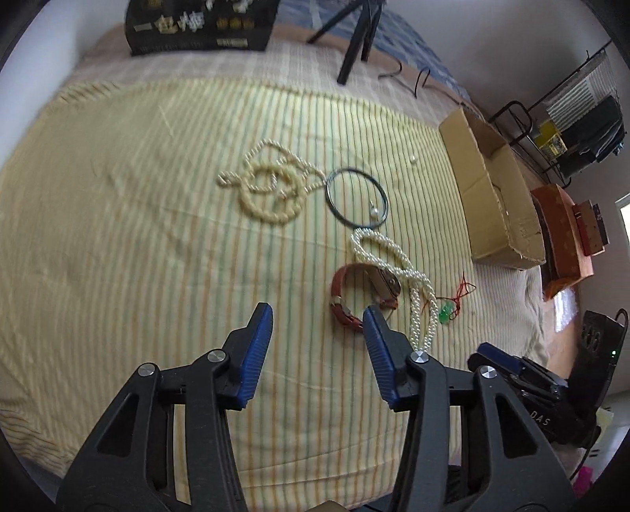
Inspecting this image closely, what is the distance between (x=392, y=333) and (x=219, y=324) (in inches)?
4.93

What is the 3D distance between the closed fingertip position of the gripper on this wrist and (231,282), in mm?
77

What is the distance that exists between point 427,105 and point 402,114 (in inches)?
5.16

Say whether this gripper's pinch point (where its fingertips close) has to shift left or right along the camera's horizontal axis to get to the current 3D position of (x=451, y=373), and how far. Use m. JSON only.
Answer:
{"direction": "right", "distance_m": 0.048}

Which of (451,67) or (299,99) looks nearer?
(299,99)

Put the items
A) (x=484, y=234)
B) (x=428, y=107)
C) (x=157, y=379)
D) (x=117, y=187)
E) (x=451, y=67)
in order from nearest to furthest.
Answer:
(x=157, y=379)
(x=117, y=187)
(x=484, y=234)
(x=428, y=107)
(x=451, y=67)

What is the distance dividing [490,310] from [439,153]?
247 millimetres

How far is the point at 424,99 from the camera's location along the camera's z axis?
384 millimetres

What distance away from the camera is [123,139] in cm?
16.8

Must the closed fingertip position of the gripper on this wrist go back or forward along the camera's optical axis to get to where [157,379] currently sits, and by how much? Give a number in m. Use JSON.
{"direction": "back", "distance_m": 0.072}

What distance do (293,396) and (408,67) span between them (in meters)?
0.650

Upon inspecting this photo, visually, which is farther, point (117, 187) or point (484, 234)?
point (484, 234)

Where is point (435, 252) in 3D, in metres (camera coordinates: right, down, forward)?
(0.135, 0.005, 0.251)

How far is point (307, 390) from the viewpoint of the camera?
0.167 meters

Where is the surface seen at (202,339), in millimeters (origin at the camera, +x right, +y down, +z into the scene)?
(-82, 66, 154)

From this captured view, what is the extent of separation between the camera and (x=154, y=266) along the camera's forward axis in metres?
0.155

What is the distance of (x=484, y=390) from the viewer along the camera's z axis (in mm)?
53

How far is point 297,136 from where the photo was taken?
0.780ft

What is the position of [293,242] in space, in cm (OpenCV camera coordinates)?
(-1.9, -0.5, 20.0)

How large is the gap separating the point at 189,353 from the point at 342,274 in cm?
13.4

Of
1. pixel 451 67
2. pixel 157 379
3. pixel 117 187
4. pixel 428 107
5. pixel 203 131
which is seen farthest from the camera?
pixel 451 67

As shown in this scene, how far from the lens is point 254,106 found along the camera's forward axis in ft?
0.760

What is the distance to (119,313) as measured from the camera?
0.134 metres

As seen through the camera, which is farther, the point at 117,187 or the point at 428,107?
the point at 428,107

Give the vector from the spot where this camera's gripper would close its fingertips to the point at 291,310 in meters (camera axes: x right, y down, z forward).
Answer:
(-0.019, 0.013, 0.053)

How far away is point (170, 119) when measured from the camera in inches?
7.59

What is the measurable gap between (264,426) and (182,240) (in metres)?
0.158
